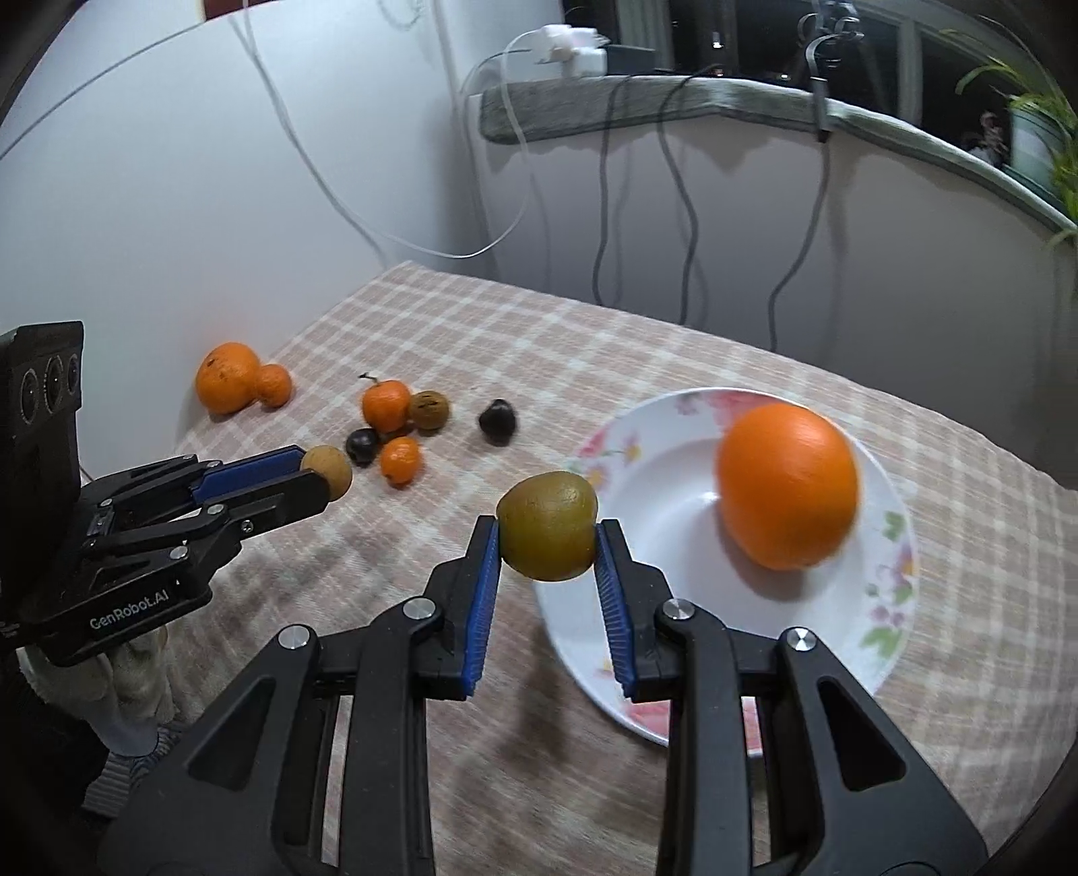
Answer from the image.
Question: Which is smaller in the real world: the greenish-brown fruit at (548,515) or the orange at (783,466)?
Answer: the greenish-brown fruit

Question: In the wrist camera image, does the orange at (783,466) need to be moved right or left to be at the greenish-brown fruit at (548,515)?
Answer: left

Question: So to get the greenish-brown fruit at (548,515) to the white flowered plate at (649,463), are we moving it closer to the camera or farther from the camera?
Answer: farther

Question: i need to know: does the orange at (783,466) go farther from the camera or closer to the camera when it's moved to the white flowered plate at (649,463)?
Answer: farther

